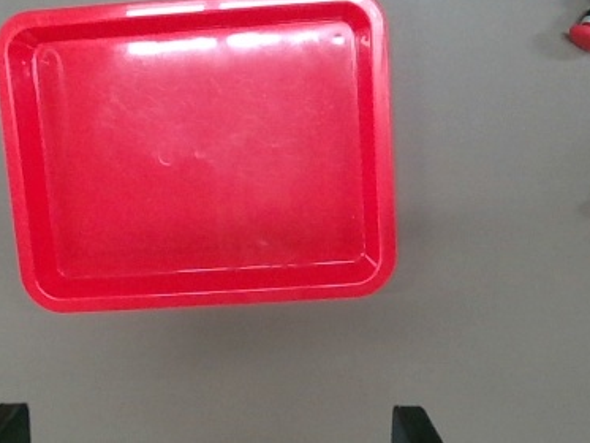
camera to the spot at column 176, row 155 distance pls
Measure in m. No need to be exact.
Approximately 0.55 metres.
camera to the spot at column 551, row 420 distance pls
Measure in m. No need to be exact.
Approximately 0.61 metres.
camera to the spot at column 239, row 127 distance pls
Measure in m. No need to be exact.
Approximately 0.55 metres.
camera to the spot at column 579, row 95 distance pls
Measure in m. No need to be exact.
Approximately 0.55 metres.
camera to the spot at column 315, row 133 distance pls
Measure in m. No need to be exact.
Approximately 0.55 metres.
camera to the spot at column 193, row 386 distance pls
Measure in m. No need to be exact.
Approximately 0.60 metres.
